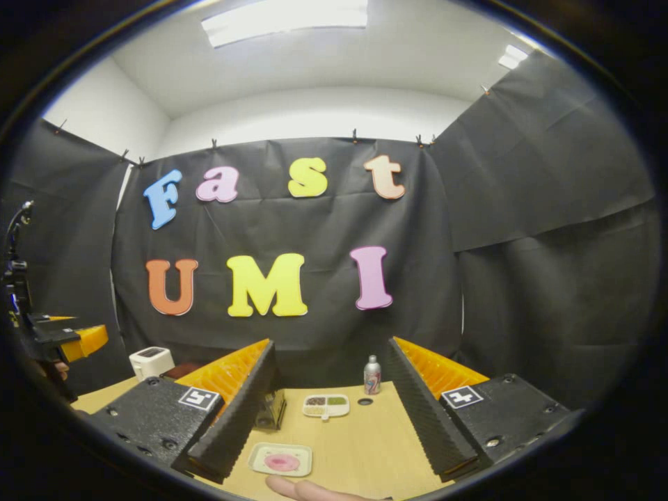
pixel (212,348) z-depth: 80 cm
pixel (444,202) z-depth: 124 cm
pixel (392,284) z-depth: 106 cm
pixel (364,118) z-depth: 153 cm
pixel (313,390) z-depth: 79 cm
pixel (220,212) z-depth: 102 cm
